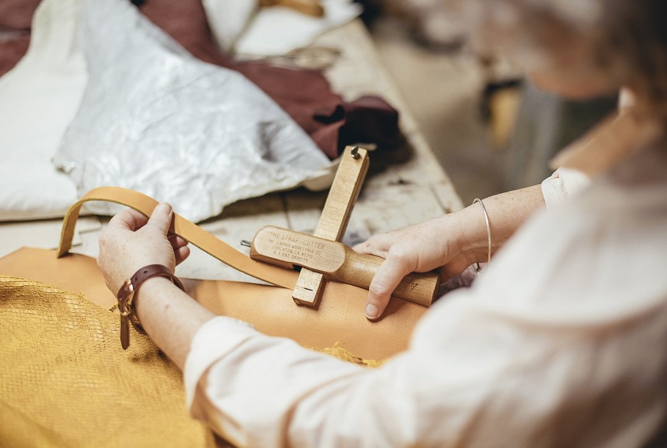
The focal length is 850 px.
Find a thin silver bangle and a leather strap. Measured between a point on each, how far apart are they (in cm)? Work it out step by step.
Thin silver bangle: pixel (487, 232), depth ≈ 82.6 cm
Leather strap: pixel (179, 230), depth ≈ 84.7 cm
Gap across the image ≈ 30.4 cm
Depth gap = 84.7 - 82.6 = 2.1 cm
Distance = √(gap across the image² + depth gap²) = √(30.4² + 2.1²) = 30.5 cm
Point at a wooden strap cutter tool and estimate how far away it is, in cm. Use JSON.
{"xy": [330, 248], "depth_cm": 84.5}
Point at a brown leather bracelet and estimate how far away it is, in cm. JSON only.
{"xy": [131, 294], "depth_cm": 73.1}
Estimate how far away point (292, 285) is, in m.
0.846
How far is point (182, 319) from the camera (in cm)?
68.9
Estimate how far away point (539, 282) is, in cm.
53.2
